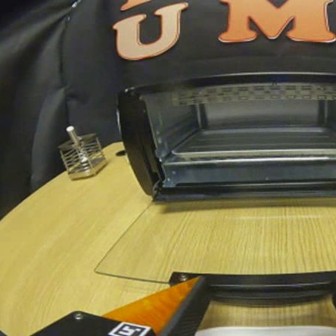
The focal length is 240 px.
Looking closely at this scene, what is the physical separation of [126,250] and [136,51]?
0.88 meters

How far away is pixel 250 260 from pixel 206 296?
0.08 m

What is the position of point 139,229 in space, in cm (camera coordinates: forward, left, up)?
(28.9, 3.9, -8.2)

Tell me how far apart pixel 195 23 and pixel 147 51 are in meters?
0.21

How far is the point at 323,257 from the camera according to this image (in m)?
0.17

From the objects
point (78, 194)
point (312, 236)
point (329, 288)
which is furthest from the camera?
point (78, 194)

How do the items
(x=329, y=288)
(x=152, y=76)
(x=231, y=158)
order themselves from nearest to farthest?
(x=329, y=288) → (x=231, y=158) → (x=152, y=76)

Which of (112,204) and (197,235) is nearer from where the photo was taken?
(197,235)

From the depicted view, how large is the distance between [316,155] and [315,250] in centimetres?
13.4

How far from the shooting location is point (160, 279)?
8.06 inches

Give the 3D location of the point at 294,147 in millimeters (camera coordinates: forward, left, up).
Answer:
(276, -157, 33)

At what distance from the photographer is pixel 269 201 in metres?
0.28

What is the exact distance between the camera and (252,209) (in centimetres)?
27.1

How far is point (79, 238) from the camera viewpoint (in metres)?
0.31

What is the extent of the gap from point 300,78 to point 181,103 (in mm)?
134

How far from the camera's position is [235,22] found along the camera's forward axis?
69.1cm

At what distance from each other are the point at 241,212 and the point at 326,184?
0.11 m

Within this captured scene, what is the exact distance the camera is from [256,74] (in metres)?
0.22

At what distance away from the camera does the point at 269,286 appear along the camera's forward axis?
13.3 cm

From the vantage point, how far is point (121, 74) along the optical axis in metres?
0.95

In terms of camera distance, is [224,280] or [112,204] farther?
[112,204]

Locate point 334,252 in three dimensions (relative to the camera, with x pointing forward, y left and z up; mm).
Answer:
(167, -142, -89)
